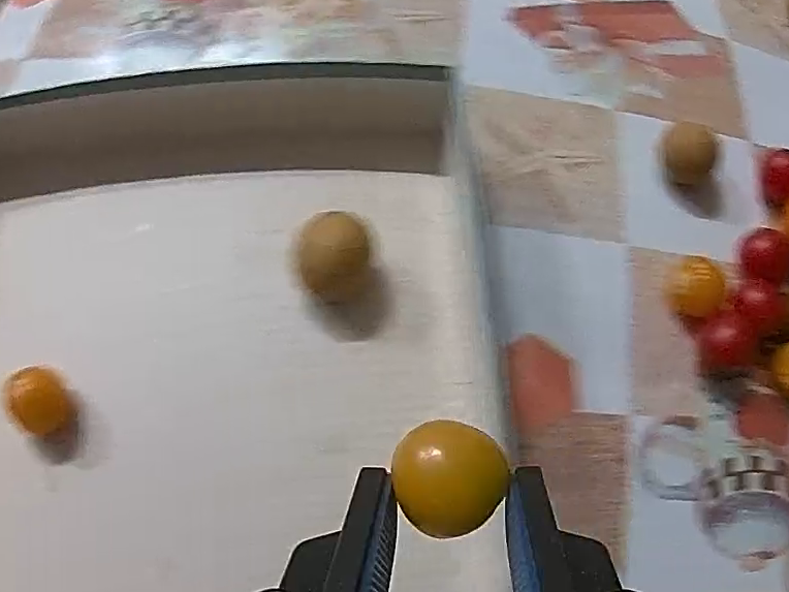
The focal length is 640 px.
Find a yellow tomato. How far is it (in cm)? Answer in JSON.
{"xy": [447, 467], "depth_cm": 11.2}
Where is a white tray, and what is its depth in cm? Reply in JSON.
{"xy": [109, 235], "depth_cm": 20.0}
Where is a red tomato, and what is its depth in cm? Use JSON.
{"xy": [763, 253], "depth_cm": 21.8}
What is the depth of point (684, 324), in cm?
22.2
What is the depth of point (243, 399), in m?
0.19
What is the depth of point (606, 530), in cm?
19.5
